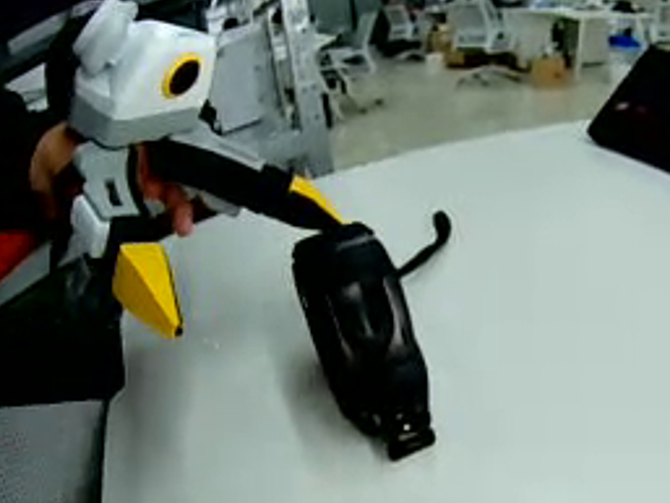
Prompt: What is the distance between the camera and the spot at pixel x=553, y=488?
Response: 19.4 centimetres

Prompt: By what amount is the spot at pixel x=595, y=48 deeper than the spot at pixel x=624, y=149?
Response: 331.9 centimetres

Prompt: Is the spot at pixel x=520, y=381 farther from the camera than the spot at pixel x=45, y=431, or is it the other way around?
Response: the spot at pixel x=45, y=431

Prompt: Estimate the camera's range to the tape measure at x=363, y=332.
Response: 25.4 centimetres

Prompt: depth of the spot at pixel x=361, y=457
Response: 23.9 centimetres

